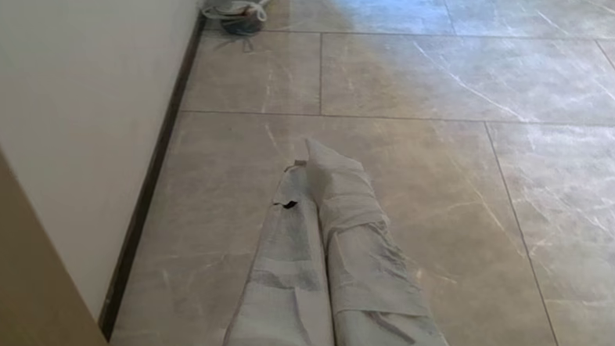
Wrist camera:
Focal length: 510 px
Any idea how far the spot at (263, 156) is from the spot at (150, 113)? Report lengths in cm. 26.8 centimeters
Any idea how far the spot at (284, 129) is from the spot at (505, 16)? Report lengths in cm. 90.1 centimeters
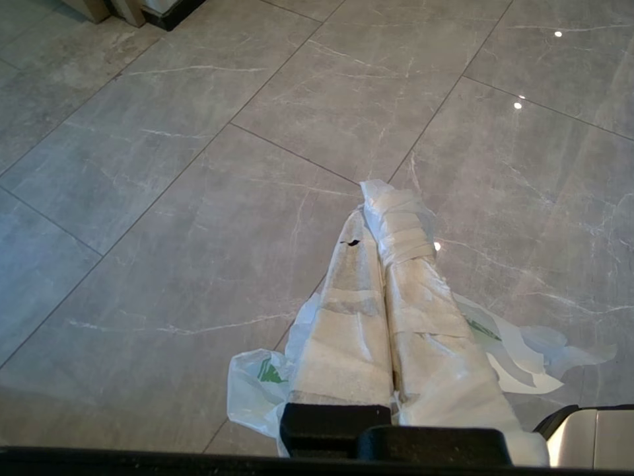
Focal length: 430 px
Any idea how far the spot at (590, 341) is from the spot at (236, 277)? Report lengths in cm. 64.7 centimeters
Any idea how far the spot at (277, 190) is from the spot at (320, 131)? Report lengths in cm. 18.4 centimeters
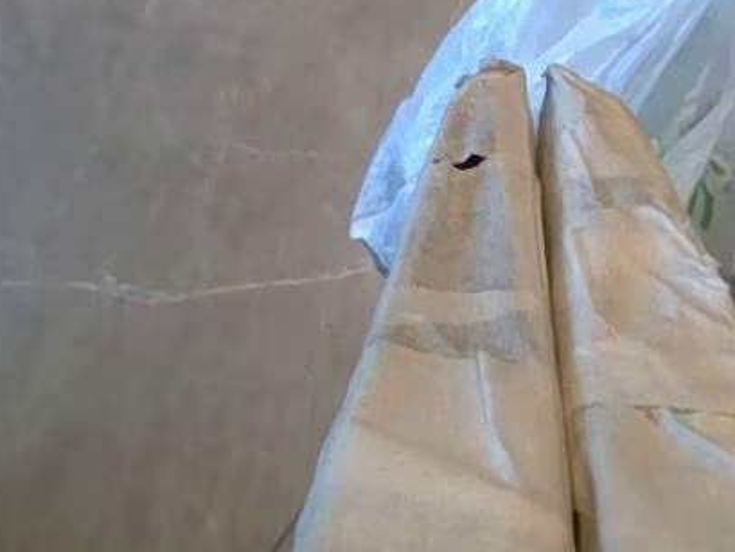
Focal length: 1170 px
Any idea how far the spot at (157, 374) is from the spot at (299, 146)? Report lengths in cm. 17.5 centimeters
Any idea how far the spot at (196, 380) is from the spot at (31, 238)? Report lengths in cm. 14.7 centimeters
